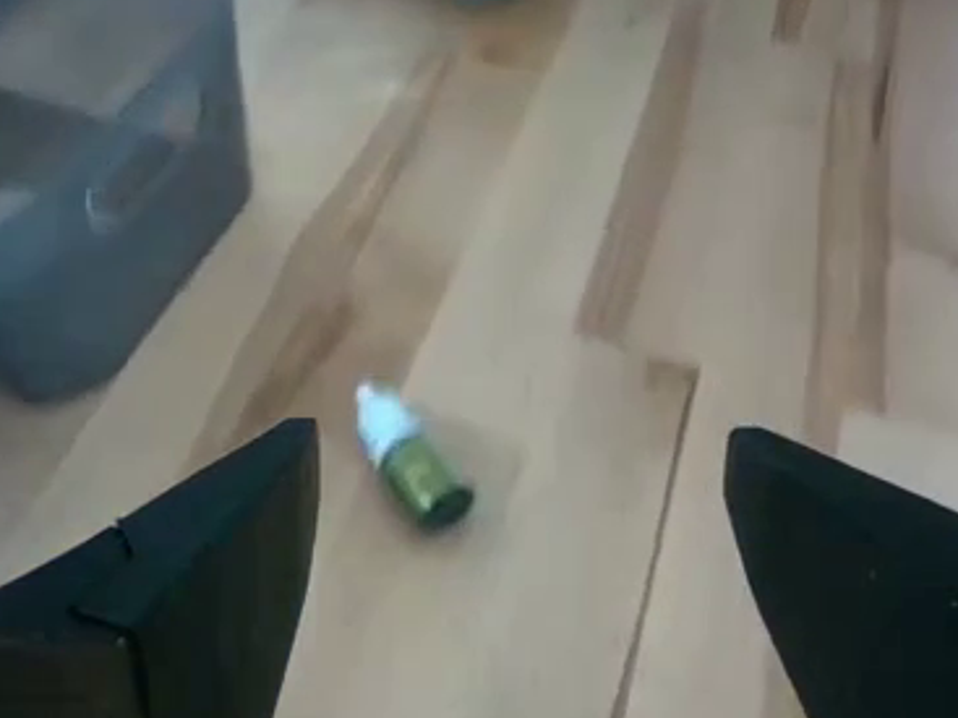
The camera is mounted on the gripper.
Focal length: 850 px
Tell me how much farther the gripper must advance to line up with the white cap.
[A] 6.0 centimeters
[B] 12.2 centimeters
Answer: B
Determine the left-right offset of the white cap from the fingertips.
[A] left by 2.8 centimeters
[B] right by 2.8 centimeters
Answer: A
